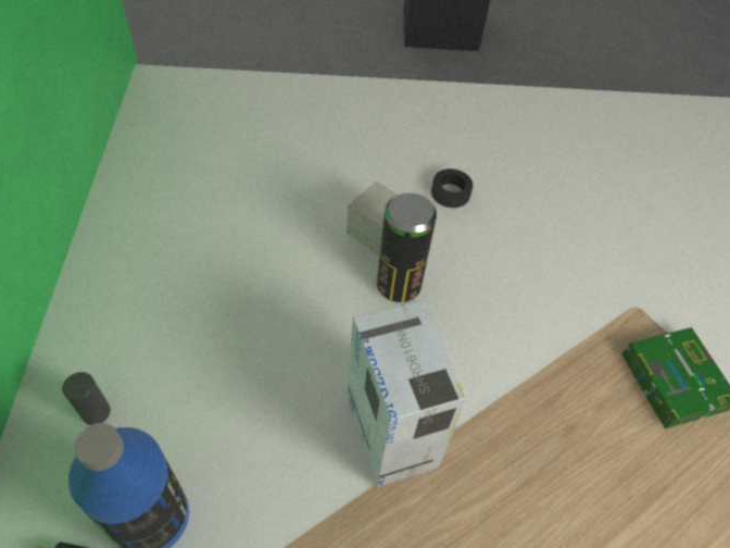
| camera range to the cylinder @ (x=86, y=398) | 61 cm. |
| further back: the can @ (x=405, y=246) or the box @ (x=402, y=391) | The can. |
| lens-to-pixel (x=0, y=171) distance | 61 cm. |
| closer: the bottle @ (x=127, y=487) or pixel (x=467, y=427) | The bottle @ (x=127, y=487). |
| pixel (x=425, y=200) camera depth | 67 cm. |
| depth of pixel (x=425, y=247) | 68 cm. |
